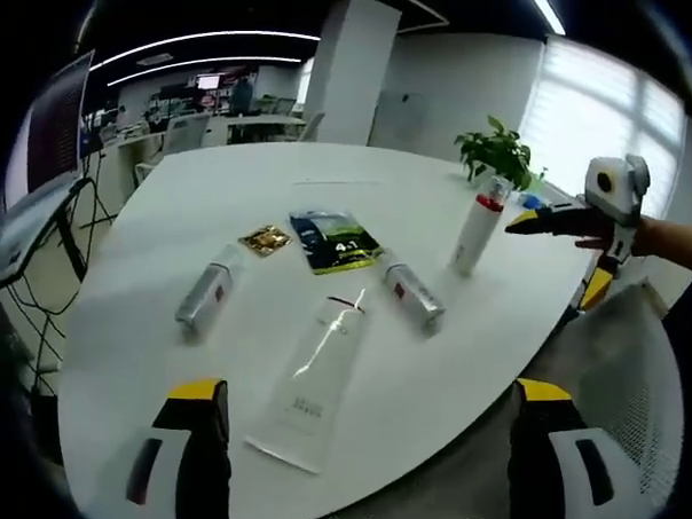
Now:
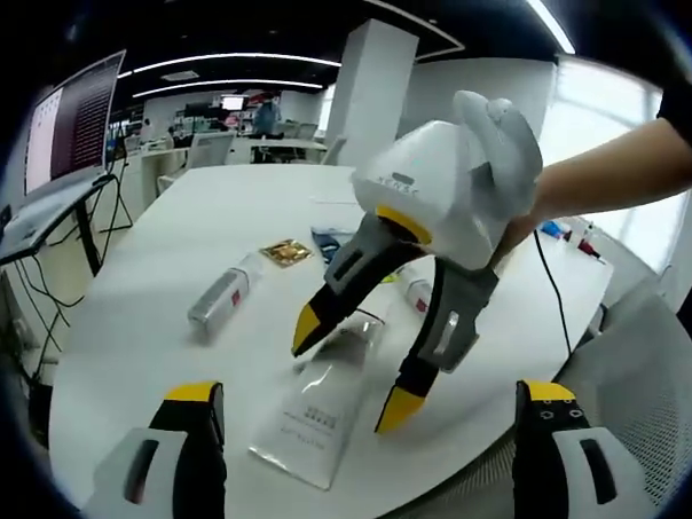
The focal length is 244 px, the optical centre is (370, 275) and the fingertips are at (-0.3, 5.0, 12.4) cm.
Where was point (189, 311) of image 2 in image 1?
[176, 311]
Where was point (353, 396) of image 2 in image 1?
[337, 385]
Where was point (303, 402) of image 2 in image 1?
[290, 394]
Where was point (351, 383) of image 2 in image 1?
[334, 373]
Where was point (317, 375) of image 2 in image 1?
[303, 366]
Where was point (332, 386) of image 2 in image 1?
[317, 377]
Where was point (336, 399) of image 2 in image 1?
[321, 389]
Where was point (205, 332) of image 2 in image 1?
[193, 332]
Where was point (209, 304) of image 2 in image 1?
[195, 302]
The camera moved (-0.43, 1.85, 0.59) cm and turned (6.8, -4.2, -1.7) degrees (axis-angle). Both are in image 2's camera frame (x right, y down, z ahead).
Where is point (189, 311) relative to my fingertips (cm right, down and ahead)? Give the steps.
In image 1: (176, 311)
Lens distortion: noticeable, but triangulation still works here
Corrected for the turn = (176, 311) rotated by (-6.8, 4.2, 1.7) degrees = (198, 333)
Shift in y = 333 − 311 = 22 px
Pixels from centre = 333 − 275 = 58 px
Depth = (focal length × move down − pixels from centre × move ahead) / shift = (244 × 1.85 − 58 × 0.59) / 22 = (451.4 − 34.22) / 22 = 417.18 / 22 = 19.0 cm
Right of the camera ≈ -17.9 cm
Down from the camera ≈ 3.5 cm
Offset = (right, down, depth) − fingertips = (-17.9, 3.5, 19.0) − (-0.3, 5.0, 12.4) = (-17.6, -1.5, 6.6) cm
Between the fingers? no
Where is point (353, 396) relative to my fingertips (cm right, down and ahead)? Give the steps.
In image 1: (337, 385)
Lens distortion: too large to triangulate
Depth by eye ≈ 17.3 cm
Right of the camera ≈ -1.4 cm
Down from the camera ≈ 9.5 cm
Offset = (right, down, depth) − fingertips = (-1.4, 9.5, 17.3) − (-0.3, 5.0, 12.4) = (-1.1, 4.5, 4.9) cm
Between the fingers? no
